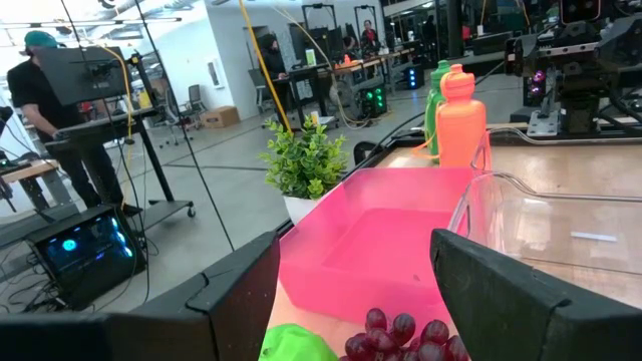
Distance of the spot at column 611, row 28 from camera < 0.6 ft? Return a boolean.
false
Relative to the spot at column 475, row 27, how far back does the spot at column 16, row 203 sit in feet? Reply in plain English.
3.5 ft farther.
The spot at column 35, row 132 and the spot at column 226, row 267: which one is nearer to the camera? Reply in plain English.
The closer one is the spot at column 226, row 267.
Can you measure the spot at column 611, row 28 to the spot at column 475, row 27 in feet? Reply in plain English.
2.4 ft or so.
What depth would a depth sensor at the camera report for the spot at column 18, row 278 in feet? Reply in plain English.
7.3 ft from the camera.
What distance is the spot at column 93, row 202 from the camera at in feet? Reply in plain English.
Depth: 8.4 ft.
